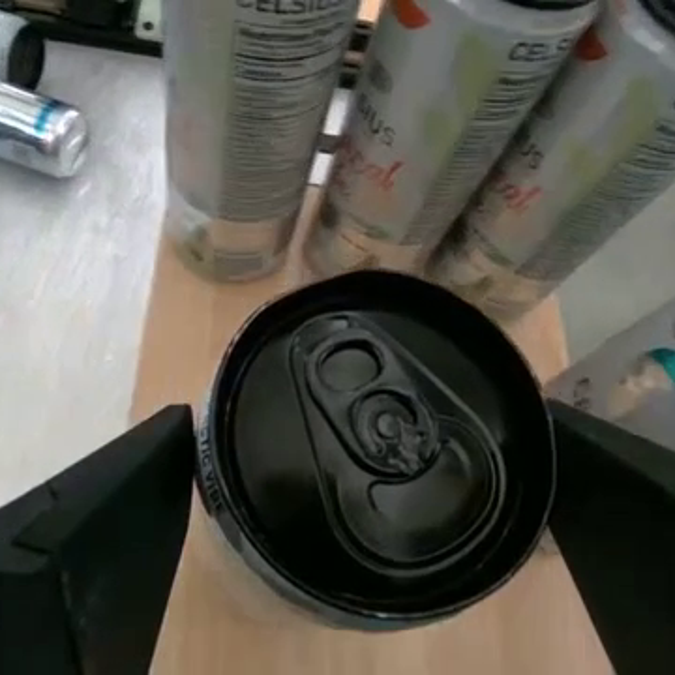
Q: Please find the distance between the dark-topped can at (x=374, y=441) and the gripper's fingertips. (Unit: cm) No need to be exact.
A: 1 cm
